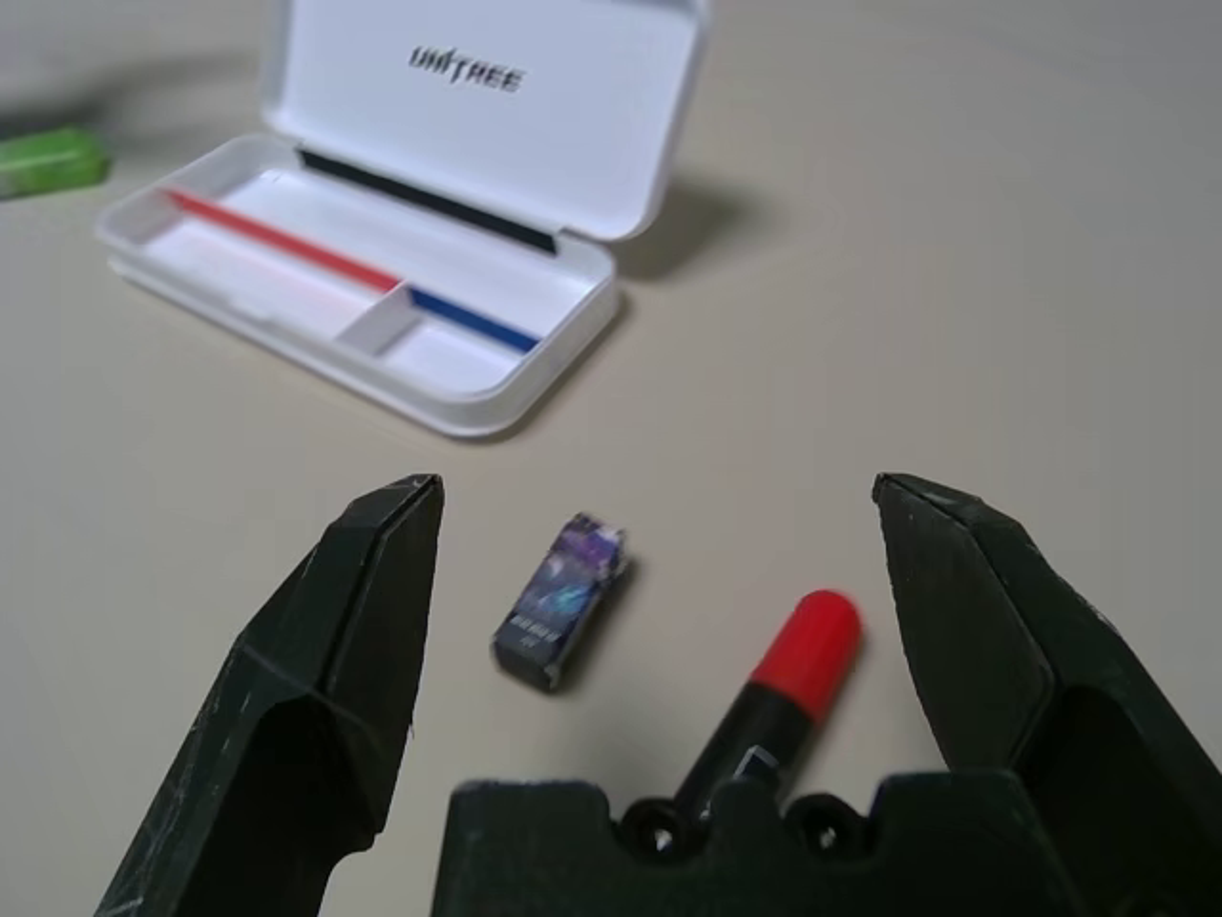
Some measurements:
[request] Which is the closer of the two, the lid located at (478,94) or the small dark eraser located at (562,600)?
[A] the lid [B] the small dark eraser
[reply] [B] the small dark eraser
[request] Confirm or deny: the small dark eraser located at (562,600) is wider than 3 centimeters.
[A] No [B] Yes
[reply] [A] No
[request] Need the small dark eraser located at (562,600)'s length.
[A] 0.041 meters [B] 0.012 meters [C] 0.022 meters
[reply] [A] 0.041 meters
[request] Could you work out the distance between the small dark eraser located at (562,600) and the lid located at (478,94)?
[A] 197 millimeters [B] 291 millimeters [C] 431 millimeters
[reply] [A] 197 millimeters
